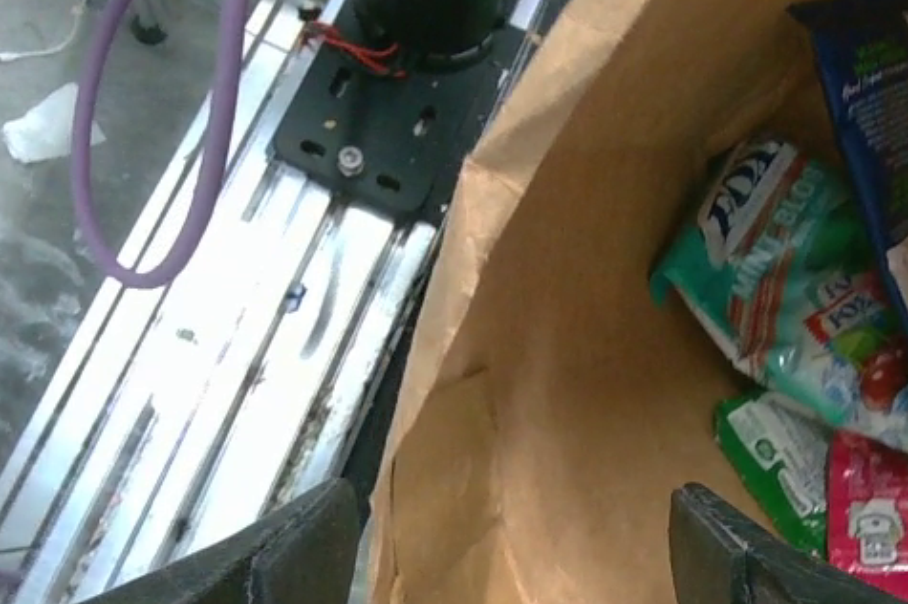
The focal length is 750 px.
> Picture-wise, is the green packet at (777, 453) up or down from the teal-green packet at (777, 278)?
Down
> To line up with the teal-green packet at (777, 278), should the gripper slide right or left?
Right
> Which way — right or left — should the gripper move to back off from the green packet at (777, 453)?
Left
